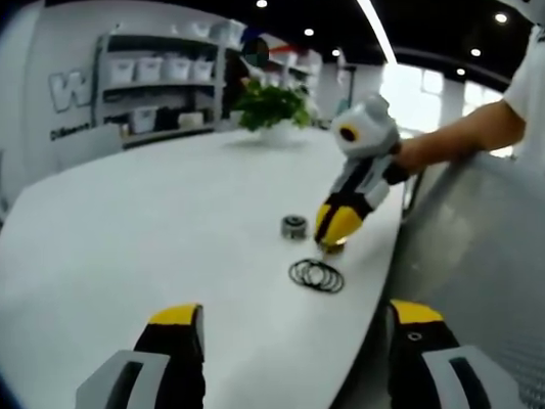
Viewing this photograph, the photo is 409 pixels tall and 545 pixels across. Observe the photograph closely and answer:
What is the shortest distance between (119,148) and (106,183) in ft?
2.297

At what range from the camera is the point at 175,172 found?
0.590m

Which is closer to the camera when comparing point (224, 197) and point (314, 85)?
point (224, 197)

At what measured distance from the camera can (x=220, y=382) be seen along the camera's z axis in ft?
0.412

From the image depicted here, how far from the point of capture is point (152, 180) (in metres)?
0.522

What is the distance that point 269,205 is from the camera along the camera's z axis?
1.365 feet

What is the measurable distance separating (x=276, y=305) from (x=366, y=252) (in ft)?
0.522

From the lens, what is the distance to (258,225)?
1.141 feet

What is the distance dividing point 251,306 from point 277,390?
9.3 centimetres

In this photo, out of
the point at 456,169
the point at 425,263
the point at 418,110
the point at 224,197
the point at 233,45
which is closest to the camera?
the point at 425,263

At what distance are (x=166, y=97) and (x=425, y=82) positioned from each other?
5239mm

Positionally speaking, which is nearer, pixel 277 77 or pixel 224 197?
pixel 224 197

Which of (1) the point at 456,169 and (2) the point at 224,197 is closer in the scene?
(1) the point at 456,169

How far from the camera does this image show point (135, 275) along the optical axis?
223 millimetres

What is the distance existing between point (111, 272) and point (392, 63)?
582.3 centimetres

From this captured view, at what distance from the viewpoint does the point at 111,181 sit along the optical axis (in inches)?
20.27

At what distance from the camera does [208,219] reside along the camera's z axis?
1.173 feet

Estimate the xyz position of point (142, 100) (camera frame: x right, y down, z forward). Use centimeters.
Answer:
(-162.8, -126.4, 210.6)

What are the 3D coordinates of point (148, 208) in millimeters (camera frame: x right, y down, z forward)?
(-246, 7, 381)

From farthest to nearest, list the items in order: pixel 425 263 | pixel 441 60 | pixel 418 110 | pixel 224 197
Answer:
1. pixel 418 110
2. pixel 441 60
3. pixel 224 197
4. pixel 425 263

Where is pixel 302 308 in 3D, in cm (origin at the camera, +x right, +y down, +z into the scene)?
(2.9, 10.6, 20.3)

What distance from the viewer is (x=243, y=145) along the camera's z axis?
3.176 feet

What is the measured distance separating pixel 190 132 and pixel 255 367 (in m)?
2.879
